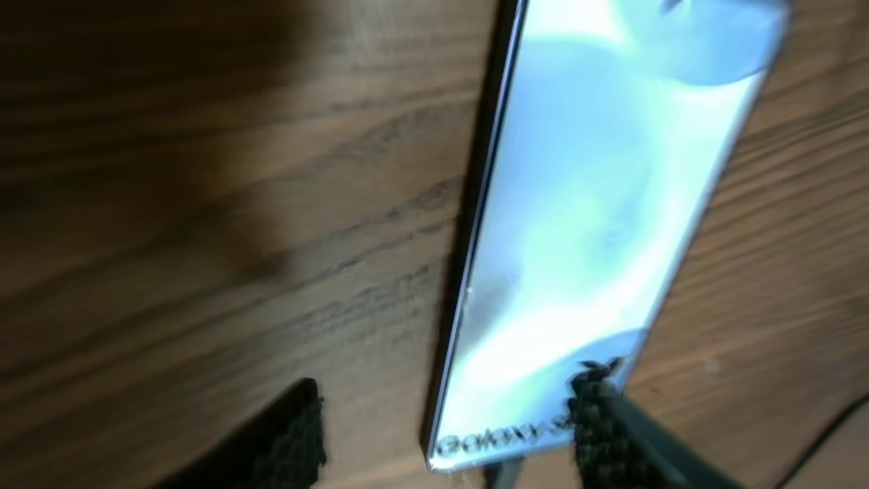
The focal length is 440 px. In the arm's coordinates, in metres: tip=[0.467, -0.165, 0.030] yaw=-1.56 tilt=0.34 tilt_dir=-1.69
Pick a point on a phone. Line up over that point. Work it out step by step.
Phone: pixel (626, 76)
Where the gripper would land: (391, 308)
Offset right in the image ≈ 0.058 m
Offset up in the image ≈ 0.060 m
Image right, in the arm's axes = (cos(yaw), sin(yaw)) = (cos(-1.56), sin(-1.56)) = (0.011, -1.000)
Image up, in the arm's axes = (-sin(yaw), cos(yaw)) = (1.000, 0.011)
Move = offset right × image right + offset up × image up = 0.058 × (0.011, -1.000) + 0.060 × (1.000, 0.011) = (0.061, -0.057) m
Target = tip + move = (0.467, -0.165) + (0.061, -0.057) = (0.528, -0.222) m
Length of the move = √(0.061² + (-0.057)²) = 0.083 m
Lined up before moving (within 0.02 m)? 0.083 ≥ 0.02, so no
